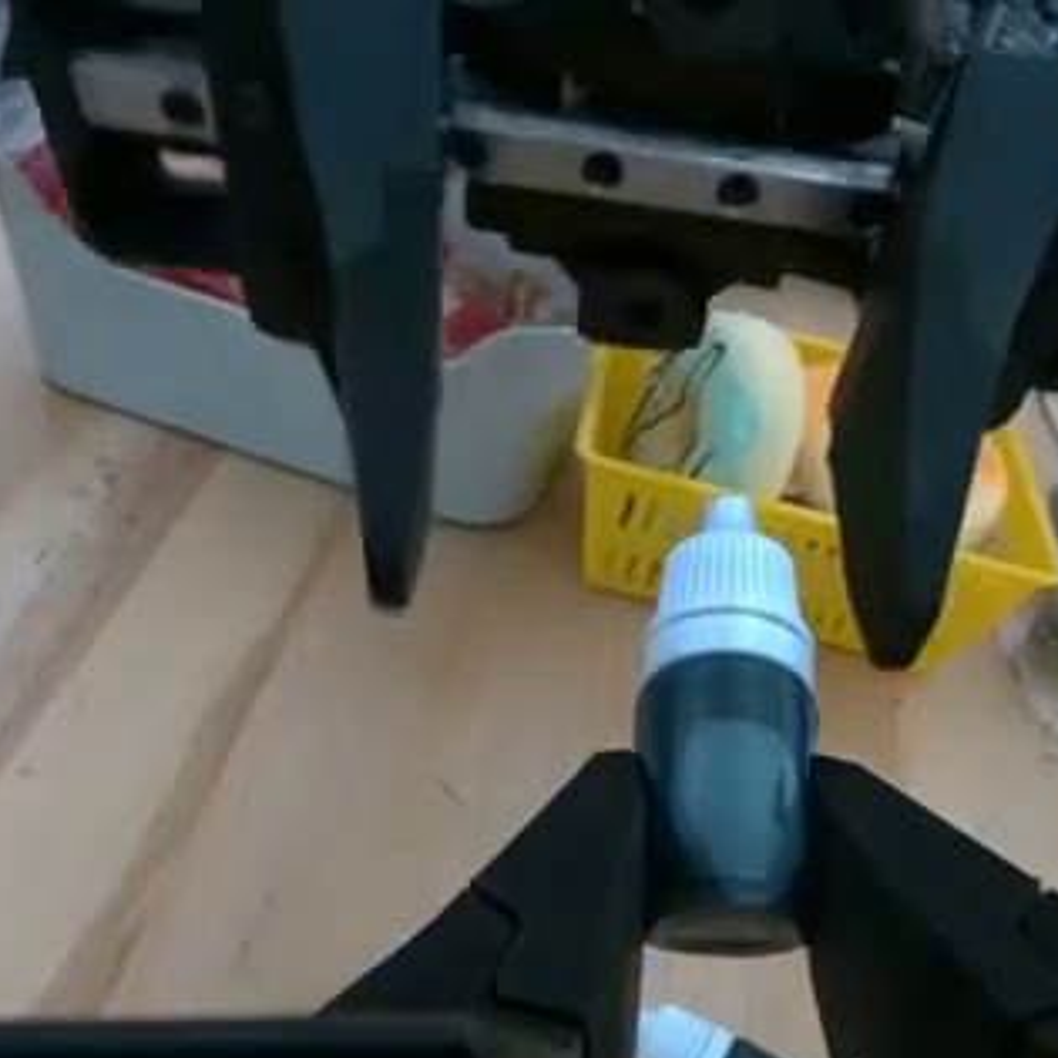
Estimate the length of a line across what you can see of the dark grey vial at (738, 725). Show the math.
Physical size ≈ 1.7 cm
Opposite edges: (635, 717), (815, 732)
Apparent size = √((815 - 635)² + (732 - 717)²) = 181 px
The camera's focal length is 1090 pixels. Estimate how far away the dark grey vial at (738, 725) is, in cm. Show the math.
Depth = focal length × physical size / apparent size = 1090 × 1.7 / 181 = 10.2 cm
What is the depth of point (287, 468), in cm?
36.3
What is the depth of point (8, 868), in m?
0.242
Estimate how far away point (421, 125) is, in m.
0.129
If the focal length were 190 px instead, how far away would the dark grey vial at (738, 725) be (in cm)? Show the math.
Depth = focal length × physical size / apparent size = 190 × 1.7 / 181 = 1.8 cm
